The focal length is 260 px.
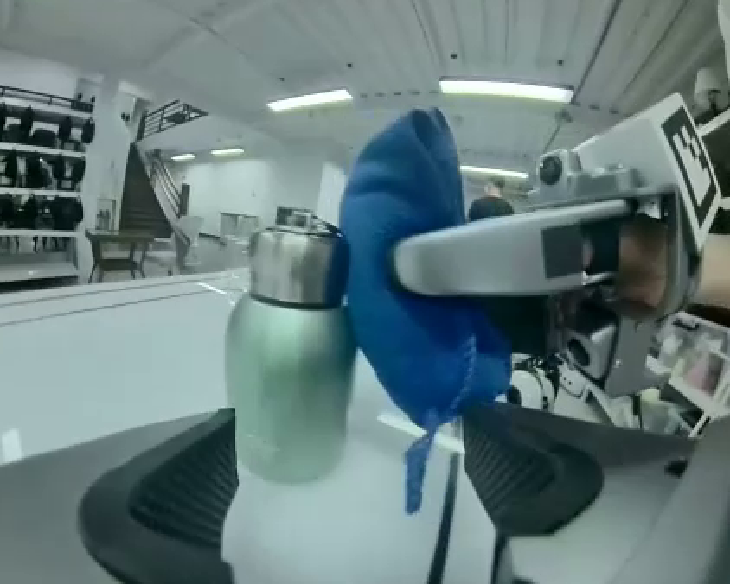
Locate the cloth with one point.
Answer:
(388,213)

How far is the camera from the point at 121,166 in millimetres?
3424

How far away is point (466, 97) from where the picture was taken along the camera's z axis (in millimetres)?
2491

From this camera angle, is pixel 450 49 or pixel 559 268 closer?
pixel 559 268

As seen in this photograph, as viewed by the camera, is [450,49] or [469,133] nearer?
[450,49]

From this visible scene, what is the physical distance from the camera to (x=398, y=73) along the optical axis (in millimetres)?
2341

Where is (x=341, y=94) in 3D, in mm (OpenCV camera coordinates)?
(-227, -2097, 2327)

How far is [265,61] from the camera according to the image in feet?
7.23

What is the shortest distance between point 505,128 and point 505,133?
177 millimetres

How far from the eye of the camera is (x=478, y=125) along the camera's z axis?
317.7cm

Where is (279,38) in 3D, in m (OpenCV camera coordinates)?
(-0.821, -2.509, 1.845)

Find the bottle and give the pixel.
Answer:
[288,346]

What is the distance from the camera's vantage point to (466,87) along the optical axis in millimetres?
1907

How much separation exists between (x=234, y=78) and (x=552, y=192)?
4.01 m

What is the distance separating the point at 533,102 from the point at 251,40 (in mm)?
3051

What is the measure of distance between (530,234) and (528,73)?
10.230 feet

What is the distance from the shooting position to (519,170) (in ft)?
13.22

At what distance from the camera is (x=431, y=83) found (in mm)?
2442

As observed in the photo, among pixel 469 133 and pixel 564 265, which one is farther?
pixel 469 133
